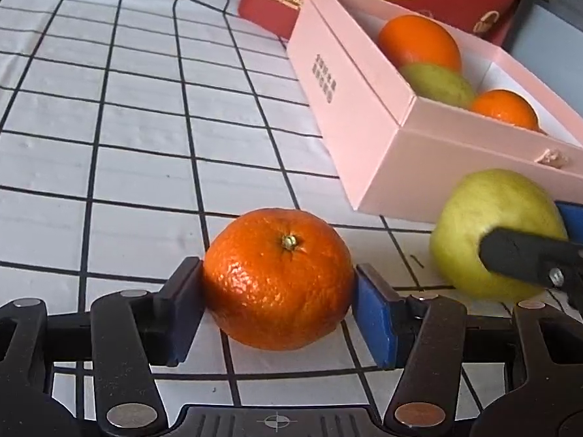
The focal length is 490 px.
**Question:** A person facing the same way as the camera: which side of the mandarin located at (x=279, y=268) is the green round fruit located at (x=489, y=200) on for them, right or left?
**Answer:** right

**Question:** For someone facing the lens head-on, which arm, right or left, could reach the green round fruit located at (x=489, y=200) without crossing their body?
**Answer:** left

